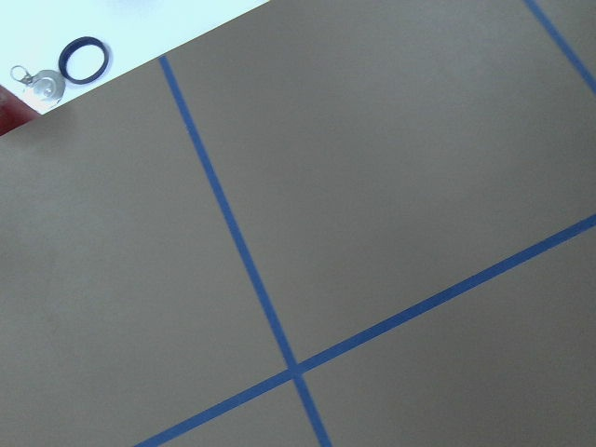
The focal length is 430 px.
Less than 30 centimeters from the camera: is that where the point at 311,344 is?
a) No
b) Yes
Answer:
a
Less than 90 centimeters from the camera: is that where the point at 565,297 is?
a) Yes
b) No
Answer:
a
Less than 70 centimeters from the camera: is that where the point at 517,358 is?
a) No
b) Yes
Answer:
b
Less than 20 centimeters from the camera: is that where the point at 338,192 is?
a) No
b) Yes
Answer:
a
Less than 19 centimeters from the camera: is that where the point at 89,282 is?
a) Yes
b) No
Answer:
b
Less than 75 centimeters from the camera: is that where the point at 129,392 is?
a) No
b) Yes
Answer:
b
